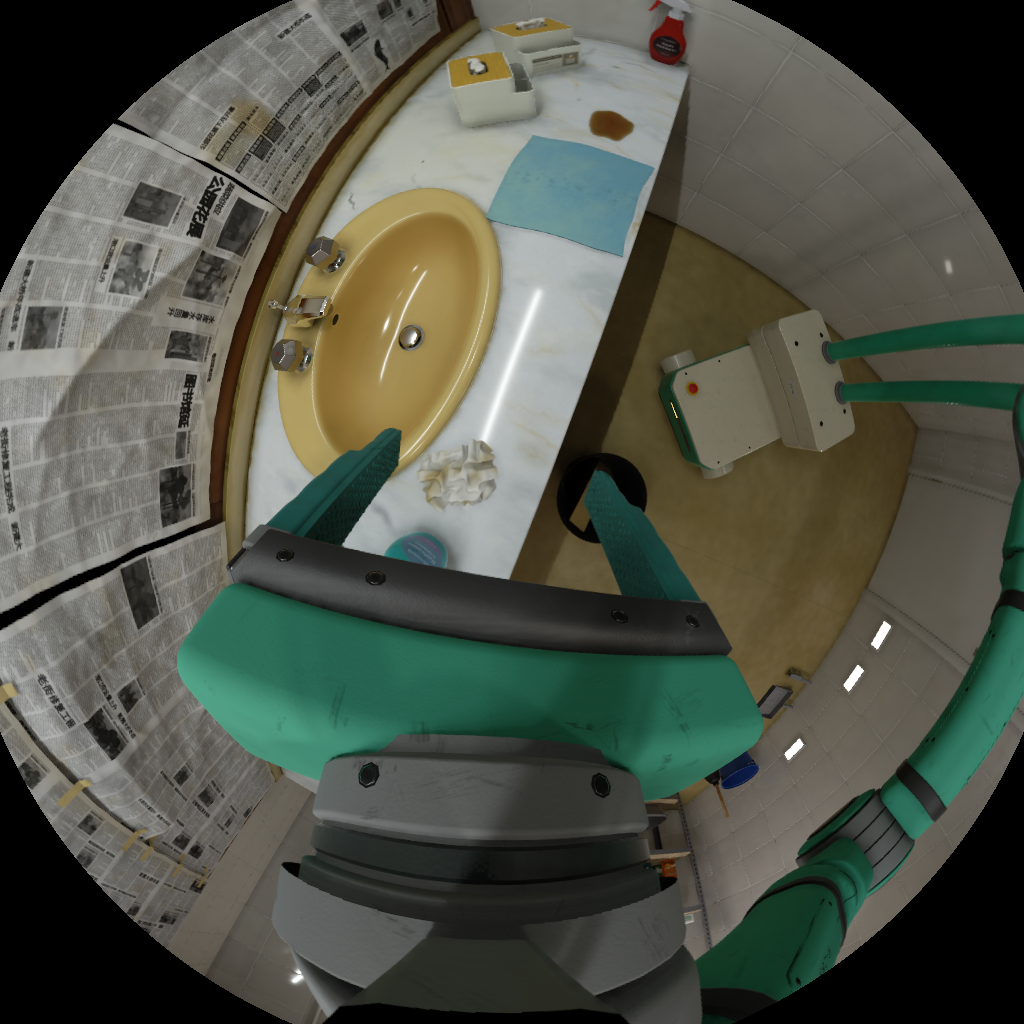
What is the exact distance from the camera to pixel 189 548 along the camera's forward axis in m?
0.403

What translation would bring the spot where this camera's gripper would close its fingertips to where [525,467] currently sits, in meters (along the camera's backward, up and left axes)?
(-0.270, 0.035, -0.029)

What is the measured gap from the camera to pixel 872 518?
1.118m

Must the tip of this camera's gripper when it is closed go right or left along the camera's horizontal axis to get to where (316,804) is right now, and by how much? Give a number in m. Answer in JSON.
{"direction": "left", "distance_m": 0.021}

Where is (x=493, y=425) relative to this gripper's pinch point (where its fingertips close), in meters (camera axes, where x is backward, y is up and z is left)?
(-0.260, 0.095, 0.016)

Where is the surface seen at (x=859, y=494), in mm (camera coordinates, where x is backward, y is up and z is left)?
(-1105, 94, -1862)

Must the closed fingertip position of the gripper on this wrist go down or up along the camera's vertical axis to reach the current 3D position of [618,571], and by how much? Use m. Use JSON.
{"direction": "down", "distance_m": 0.056}

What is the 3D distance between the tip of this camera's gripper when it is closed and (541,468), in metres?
0.275

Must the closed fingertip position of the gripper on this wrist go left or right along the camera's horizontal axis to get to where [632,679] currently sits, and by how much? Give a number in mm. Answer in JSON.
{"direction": "right", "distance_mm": 34}

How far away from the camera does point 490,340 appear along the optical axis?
0.435 metres

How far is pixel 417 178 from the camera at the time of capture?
14.35 inches

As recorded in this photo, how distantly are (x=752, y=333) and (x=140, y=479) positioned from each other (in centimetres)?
157.2

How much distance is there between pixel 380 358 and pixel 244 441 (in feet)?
1.032

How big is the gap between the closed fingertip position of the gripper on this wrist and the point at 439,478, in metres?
0.271

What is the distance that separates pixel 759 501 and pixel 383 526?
1.465m

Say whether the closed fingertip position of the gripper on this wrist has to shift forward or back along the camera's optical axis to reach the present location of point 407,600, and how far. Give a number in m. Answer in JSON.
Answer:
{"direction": "back", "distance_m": 0.139}

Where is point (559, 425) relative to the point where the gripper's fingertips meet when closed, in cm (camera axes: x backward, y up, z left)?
(-25.1, 9.3, -7.6)

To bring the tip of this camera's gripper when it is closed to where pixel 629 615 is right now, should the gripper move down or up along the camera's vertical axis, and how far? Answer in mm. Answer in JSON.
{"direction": "down", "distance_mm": 54}

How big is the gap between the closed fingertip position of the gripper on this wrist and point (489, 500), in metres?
0.289

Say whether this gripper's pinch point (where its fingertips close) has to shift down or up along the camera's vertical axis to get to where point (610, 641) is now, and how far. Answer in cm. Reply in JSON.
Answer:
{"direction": "down", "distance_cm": 5.7}
